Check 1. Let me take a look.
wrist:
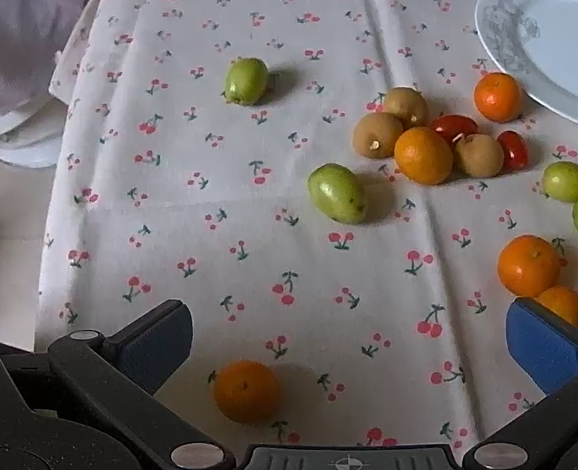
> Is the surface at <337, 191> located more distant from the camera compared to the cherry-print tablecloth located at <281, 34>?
No
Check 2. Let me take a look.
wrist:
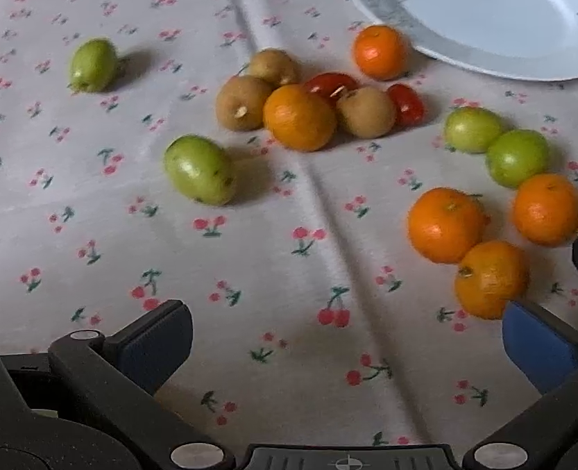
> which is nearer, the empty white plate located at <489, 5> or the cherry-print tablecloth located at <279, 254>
The cherry-print tablecloth
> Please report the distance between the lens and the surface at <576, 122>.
Around 260 millimetres
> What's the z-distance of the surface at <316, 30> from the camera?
Around 310 millimetres
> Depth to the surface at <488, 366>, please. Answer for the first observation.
Around 234 millimetres
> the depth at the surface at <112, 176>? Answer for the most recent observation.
Around 242 millimetres
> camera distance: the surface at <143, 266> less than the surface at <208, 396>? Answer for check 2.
No
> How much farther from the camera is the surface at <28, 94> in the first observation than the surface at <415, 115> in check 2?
360 millimetres
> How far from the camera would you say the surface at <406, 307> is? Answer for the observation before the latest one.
Around 256 millimetres
